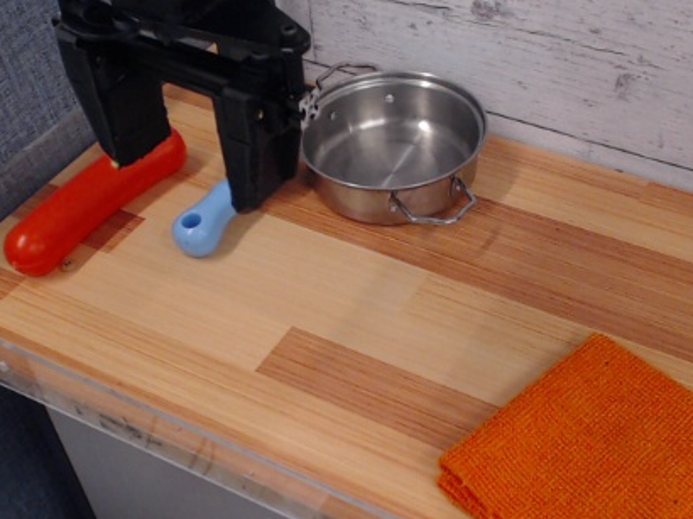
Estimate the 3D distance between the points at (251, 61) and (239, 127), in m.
0.02
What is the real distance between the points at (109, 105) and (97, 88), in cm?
0.9
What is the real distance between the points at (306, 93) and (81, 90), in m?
0.09
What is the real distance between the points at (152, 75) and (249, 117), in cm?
4.8
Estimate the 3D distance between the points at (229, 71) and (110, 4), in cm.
4.0
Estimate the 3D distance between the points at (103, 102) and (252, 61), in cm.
6.5
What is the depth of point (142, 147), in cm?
36.7
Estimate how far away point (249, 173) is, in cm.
32.3
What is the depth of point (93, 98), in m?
0.34
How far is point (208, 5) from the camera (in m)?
0.31
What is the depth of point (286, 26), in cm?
30.1
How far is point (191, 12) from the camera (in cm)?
30.3
